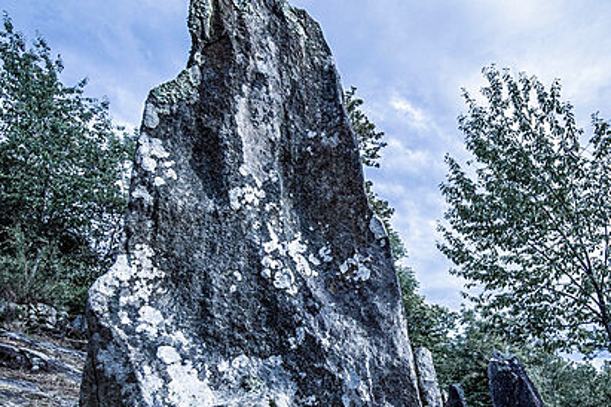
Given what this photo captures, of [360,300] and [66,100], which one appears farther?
[66,100]

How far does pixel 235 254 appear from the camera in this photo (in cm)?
265

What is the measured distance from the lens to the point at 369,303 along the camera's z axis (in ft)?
8.54

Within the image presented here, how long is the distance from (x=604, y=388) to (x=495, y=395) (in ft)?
23.7

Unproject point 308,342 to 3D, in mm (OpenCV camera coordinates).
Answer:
(39, 697, 2471)

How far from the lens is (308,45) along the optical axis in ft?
11.3

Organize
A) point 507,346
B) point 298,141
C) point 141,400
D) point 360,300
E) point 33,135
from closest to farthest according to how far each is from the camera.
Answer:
point 141,400 < point 360,300 < point 298,141 < point 507,346 < point 33,135

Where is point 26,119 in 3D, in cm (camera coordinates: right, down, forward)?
(-736, -197, 1740)

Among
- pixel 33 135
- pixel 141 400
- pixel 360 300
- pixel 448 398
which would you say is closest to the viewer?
pixel 141 400

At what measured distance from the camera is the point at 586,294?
971 centimetres

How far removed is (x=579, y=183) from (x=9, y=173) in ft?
47.6

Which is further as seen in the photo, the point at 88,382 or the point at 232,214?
the point at 232,214

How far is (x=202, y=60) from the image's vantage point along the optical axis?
3248 millimetres

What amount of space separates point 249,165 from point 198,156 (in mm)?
249

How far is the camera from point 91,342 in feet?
7.60

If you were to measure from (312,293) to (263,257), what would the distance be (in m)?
0.30

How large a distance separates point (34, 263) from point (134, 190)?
12.3 meters

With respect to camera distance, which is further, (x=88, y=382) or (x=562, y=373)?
(x=562, y=373)

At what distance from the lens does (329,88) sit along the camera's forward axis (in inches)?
128

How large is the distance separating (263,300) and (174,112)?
113 centimetres

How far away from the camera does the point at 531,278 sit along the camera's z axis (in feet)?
32.8

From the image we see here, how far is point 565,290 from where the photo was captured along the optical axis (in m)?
9.80

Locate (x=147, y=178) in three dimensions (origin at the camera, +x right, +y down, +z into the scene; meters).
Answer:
(-0.70, -0.07, 2.78)
